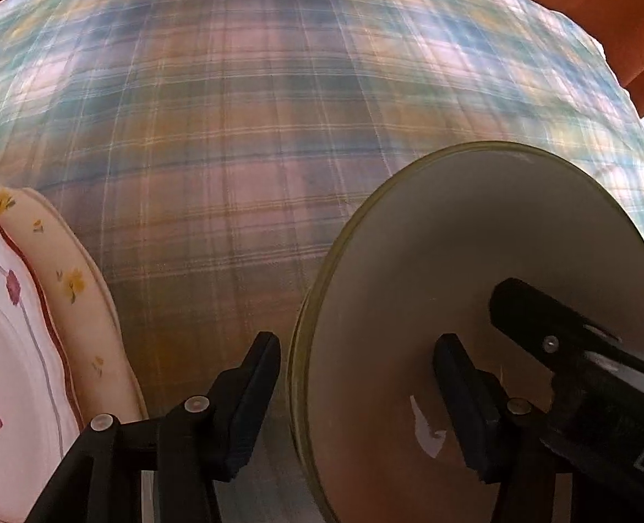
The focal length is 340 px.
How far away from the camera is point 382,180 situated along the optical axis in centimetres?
18.9

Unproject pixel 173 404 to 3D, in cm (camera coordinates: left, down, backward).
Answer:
(6.8, 6.4, -13.3)

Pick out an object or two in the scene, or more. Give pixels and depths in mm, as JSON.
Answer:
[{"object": "plaid tablecloth", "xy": [268, 115], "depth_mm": 188}, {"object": "green-edged plate", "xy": [460, 253], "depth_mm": 108}]

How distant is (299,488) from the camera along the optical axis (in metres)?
0.132

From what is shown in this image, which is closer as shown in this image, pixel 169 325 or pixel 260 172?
pixel 169 325

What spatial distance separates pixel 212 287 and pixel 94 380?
0.073 m

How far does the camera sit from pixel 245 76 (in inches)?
7.64

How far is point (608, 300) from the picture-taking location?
0.280 feet

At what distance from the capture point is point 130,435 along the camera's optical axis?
0.227 feet

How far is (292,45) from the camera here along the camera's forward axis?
211 millimetres

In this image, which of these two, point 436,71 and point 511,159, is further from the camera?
point 436,71

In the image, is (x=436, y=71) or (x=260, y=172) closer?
(x=260, y=172)

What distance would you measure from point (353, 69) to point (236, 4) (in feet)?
0.406

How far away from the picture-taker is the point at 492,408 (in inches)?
2.74

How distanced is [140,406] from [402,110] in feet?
0.734

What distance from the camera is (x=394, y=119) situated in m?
0.207

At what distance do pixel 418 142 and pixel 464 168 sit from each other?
13.4cm

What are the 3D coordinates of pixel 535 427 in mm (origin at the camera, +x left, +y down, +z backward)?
(-49, 40, -61)
